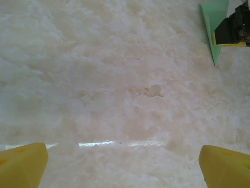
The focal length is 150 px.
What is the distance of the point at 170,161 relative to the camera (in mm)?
292

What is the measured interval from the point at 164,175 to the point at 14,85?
30.1cm

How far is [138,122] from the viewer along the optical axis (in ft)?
0.964

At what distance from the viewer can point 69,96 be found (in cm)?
26.8

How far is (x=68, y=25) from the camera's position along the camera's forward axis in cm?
30.5

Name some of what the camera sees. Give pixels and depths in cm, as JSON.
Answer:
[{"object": "green wedge", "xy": [214, 23], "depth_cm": 35.7}]

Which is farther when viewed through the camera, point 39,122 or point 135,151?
point 135,151

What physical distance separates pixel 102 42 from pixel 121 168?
242 millimetres

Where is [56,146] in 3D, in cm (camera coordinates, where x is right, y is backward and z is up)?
(-10.3, -24.0, -8.0)

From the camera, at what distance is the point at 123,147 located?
27.2 centimetres

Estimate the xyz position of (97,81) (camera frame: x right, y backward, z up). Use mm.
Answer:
(-48, -291, 26)

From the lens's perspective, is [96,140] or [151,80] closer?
[96,140]

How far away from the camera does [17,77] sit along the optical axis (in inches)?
9.84

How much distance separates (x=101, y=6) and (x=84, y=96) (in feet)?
0.700

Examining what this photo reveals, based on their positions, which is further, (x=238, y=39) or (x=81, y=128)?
(x=238, y=39)

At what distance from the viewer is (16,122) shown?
0.761ft

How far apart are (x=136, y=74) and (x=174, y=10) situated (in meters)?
0.241

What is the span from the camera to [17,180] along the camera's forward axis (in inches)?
2.73
